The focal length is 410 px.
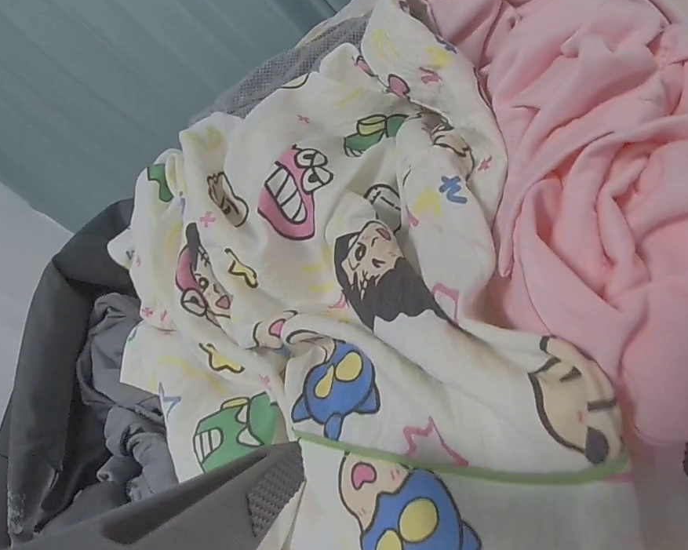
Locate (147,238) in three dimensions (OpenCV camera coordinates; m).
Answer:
(-0.107, -0.018, 0.221)

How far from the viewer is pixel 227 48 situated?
125.6 cm

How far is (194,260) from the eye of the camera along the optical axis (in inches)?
8.08

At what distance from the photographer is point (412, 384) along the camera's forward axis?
0.130m

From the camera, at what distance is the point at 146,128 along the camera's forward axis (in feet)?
5.052

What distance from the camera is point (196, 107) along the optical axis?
1451 mm

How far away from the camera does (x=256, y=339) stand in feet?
0.593

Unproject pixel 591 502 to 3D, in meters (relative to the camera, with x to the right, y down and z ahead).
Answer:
(0.058, 0.061, 0.083)

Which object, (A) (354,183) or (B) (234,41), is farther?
(B) (234,41)

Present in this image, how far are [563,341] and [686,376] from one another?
0.103 feet

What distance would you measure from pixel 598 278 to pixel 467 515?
79mm

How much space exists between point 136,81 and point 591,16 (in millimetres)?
1651

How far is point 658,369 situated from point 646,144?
2.37 inches

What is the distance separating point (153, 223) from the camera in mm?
219

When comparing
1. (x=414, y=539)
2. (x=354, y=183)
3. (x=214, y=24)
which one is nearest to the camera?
(x=414, y=539)

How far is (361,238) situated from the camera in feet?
0.507

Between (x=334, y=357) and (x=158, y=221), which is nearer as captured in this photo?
(x=334, y=357)

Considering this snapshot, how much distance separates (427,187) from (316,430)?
101mm

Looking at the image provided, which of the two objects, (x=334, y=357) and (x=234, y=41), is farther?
(x=234, y=41)

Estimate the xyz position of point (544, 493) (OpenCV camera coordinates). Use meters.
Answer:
(0.050, 0.061, 0.093)

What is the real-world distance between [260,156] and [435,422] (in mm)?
141

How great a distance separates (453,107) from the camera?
0.146m

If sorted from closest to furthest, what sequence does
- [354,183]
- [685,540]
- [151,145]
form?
1. [685,540]
2. [354,183]
3. [151,145]
